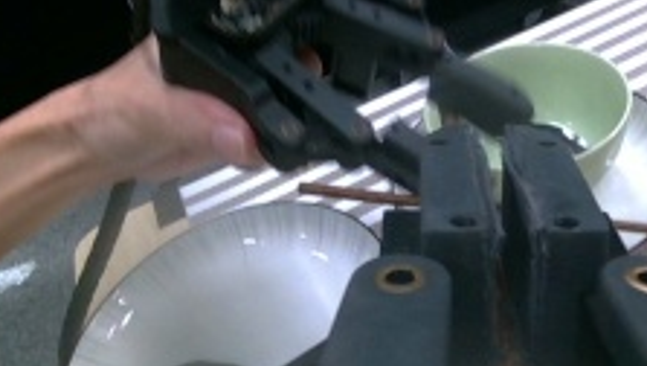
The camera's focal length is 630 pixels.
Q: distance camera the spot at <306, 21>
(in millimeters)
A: 232 mm
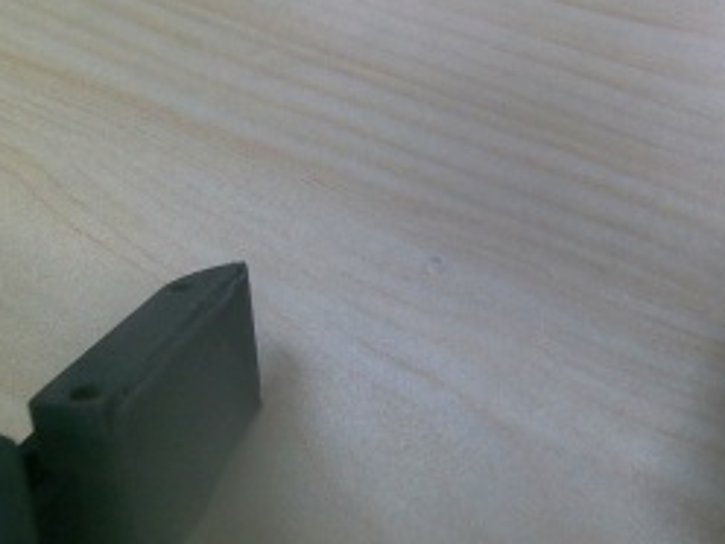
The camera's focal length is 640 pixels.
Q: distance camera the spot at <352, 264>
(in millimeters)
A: 114 mm
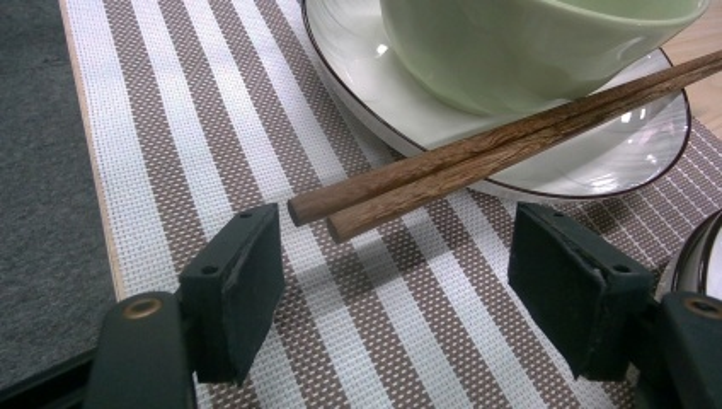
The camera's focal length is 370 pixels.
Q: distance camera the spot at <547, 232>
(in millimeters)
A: 82 mm
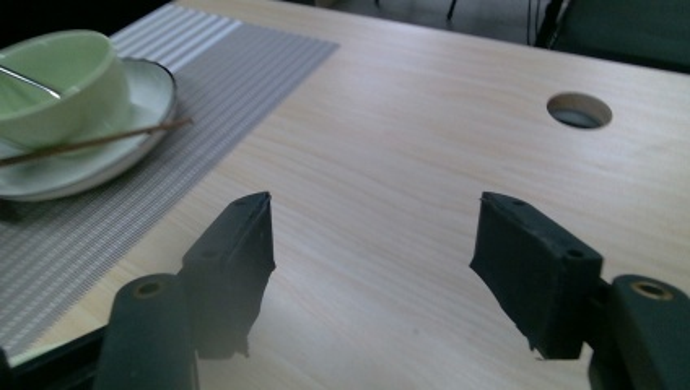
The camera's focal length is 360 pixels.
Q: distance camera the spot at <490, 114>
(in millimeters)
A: 306 mm
